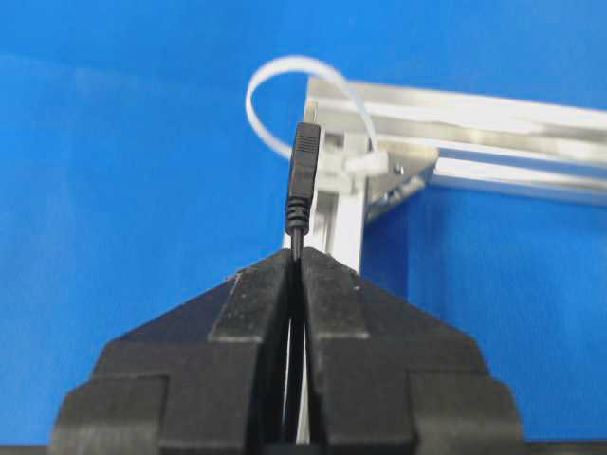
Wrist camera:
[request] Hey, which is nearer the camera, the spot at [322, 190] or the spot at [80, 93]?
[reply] The spot at [322, 190].
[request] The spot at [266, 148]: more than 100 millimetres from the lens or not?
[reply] Yes.
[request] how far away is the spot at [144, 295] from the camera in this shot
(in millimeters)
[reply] 240 millimetres.
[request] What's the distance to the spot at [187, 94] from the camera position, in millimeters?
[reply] 294 millimetres.
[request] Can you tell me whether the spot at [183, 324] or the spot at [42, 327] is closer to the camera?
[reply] The spot at [183, 324].
